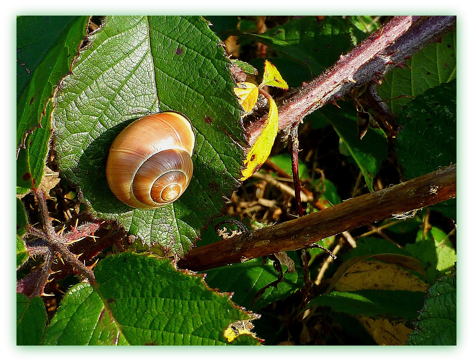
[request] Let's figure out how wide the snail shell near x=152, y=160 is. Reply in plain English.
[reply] In reality, the snail shell near x=152, y=160 is 0.9 in wide.
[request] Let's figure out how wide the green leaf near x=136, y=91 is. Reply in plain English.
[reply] In reality, the green leaf near x=136, y=91 is 2.1 in wide.
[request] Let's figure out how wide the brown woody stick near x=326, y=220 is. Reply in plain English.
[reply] In reality, the brown woody stick near x=326, y=220 is 0.2 in wide.
